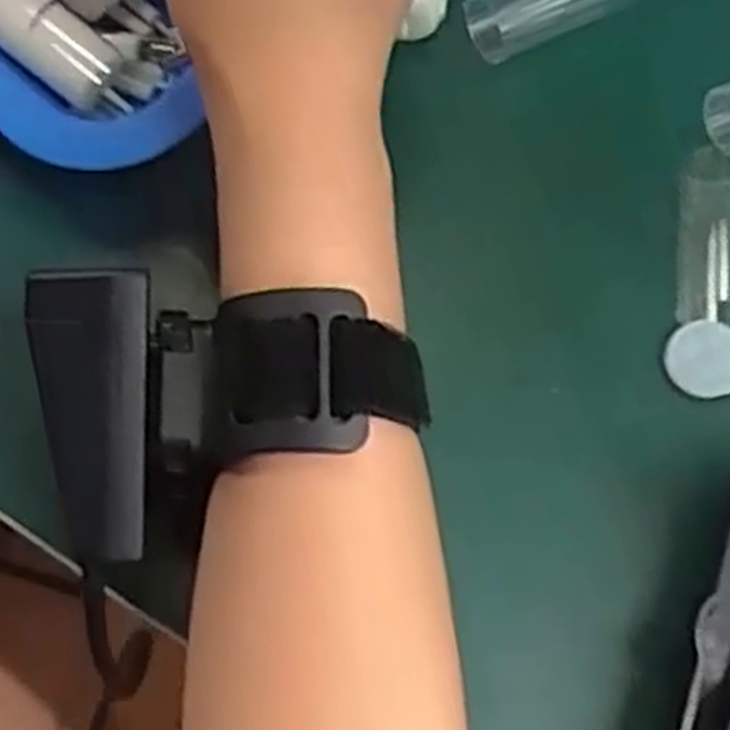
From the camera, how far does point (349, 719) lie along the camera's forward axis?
0.830 feet

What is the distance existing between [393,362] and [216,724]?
0.091 m

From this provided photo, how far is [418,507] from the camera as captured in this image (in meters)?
0.258

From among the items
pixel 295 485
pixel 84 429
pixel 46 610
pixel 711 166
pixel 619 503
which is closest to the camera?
pixel 295 485

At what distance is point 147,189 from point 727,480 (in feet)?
0.557

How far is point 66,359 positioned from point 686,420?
167 mm

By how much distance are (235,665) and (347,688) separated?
0.084 ft

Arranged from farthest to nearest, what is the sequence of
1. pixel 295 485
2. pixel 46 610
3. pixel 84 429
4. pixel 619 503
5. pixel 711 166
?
pixel 46 610, pixel 711 166, pixel 619 503, pixel 84 429, pixel 295 485

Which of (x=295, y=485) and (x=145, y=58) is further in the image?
(x=145, y=58)

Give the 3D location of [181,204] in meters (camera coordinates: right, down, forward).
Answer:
(-0.050, -0.044, 0.305)

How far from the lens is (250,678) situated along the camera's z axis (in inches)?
9.89

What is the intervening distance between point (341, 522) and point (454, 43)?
0.577ft

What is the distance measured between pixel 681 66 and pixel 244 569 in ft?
0.707

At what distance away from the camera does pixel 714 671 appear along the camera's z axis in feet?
0.933

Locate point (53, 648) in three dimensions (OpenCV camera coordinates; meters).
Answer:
(-0.131, 0.119, 0.465)

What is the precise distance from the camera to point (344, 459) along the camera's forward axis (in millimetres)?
240

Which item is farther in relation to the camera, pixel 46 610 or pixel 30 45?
pixel 46 610

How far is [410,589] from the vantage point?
0.257 meters

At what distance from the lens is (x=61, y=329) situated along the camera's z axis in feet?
0.850

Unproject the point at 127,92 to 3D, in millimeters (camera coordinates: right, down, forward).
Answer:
(-68, -78, 319)

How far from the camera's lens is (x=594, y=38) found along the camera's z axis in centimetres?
35.3

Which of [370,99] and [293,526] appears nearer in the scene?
[293,526]

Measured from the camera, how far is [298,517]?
24.3cm
